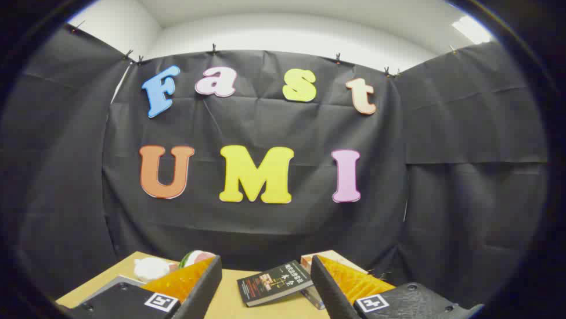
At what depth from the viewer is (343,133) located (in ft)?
3.159

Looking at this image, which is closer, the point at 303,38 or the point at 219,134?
the point at 219,134

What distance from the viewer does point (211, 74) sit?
3.067ft

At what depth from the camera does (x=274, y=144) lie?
0.905 metres

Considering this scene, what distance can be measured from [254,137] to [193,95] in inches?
18.28

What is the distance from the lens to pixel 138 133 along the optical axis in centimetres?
82.2

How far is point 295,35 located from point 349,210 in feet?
4.689

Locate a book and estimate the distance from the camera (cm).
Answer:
(275, 282), 51.0 cm

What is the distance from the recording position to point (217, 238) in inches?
31.25

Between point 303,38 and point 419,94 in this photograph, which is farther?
point 303,38

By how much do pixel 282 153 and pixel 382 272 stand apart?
1.067 meters

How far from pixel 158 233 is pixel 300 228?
29.65 inches

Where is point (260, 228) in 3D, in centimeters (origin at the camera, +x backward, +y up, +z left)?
(-82.8, -37.4, 10.5)

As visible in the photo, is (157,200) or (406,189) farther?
(406,189)

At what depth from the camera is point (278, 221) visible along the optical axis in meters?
0.845

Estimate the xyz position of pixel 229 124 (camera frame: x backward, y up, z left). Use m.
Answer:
(-0.897, 0.203, 0.264)

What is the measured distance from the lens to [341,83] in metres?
1.035

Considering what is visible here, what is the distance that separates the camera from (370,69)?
1.093 metres
